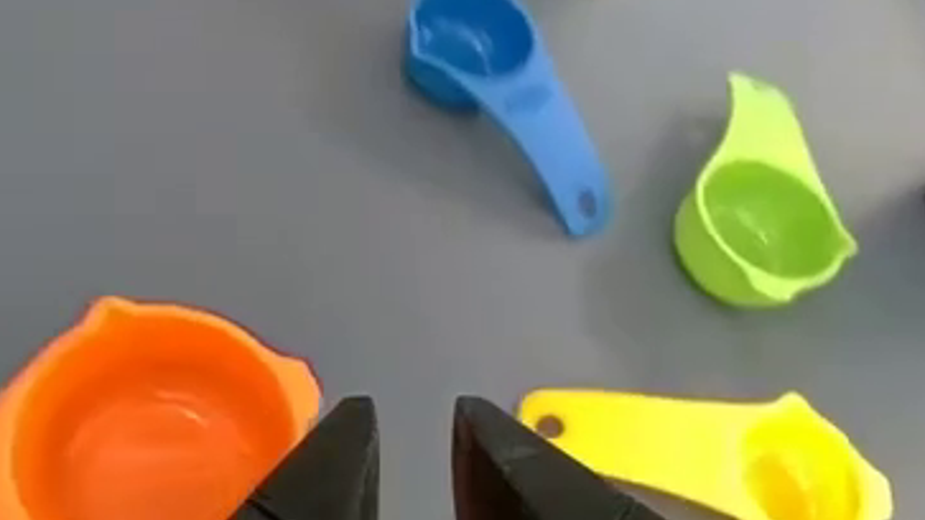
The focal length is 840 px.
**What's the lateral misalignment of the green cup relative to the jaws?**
It's 6.7 inches to the right.

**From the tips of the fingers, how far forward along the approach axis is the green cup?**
10.3 inches more.

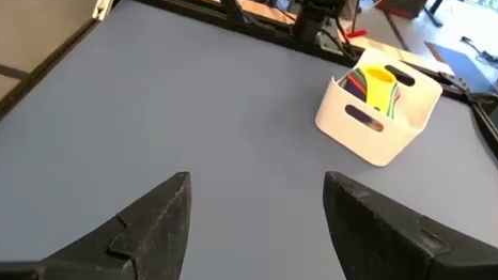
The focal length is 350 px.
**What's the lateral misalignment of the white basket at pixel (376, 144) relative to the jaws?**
It's 7.1 inches to the right.

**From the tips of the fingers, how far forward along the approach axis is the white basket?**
13.6 inches more.

